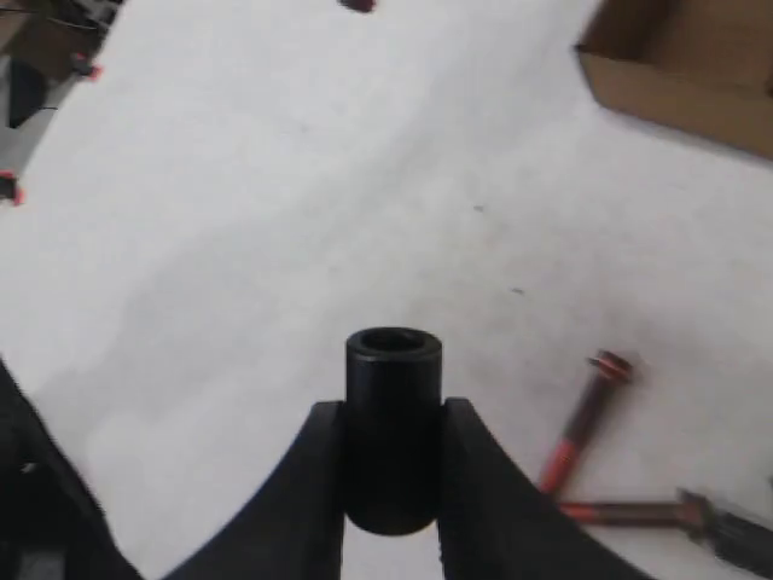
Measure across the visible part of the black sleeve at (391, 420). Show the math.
Real span ≈ 3.9 cm
Edge pixels: (391, 328), (391, 535)
Span in the image = 535 - 328 = 207 px
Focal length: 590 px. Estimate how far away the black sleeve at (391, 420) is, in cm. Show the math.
Distance = focal length * real span / span in the image = 590 * 3.9 / 207 = 11.1 cm
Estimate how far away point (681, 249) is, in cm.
28.7
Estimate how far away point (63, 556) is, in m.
0.402
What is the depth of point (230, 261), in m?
0.434
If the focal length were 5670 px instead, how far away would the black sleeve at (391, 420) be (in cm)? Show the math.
Distance = focal length * real span / span in the image = 5670 * 3.9 / 207 = 106.8 cm
